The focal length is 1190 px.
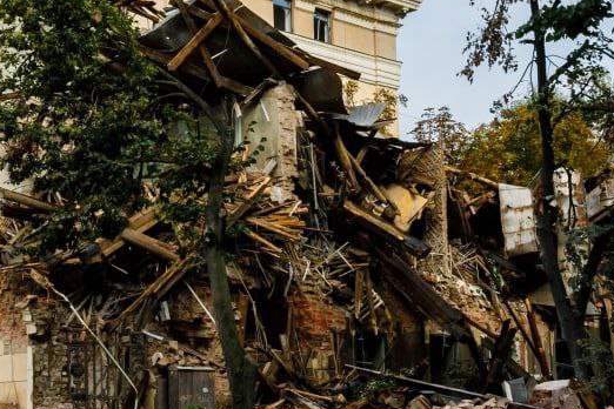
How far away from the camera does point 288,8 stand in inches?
1547

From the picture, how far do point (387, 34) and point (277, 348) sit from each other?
25.0 meters

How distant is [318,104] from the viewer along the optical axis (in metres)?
23.3

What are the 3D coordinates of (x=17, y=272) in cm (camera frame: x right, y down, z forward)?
(-451, 105, 1823)

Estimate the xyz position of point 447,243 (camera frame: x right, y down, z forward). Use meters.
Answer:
(2.88, 0.82, 25.22)

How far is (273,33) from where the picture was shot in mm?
22208

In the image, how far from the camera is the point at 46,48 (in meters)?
15.3

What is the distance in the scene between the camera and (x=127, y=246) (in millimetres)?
18792

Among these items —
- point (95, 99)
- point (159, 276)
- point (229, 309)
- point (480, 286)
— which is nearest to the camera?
point (229, 309)

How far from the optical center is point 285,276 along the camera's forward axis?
793 inches

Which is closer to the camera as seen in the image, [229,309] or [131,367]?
[229,309]

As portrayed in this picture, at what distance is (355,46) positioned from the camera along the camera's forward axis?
4173 cm

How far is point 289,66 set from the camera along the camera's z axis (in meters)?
22.5

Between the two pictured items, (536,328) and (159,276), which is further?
(536,328)

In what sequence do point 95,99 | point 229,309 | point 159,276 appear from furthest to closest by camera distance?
point 159,276
point 95,99
point 229,309

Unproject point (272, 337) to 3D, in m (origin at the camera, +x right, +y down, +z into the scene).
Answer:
(-0.59, 2.25, 20.09)

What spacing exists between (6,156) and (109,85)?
12.3 feet

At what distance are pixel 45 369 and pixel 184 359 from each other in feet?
7.07

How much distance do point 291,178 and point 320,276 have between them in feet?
6.13

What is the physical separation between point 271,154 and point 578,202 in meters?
9.18

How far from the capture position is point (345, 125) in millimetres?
23992

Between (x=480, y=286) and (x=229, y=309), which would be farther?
(x=480, y=286)

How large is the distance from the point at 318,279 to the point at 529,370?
6324 millimetres
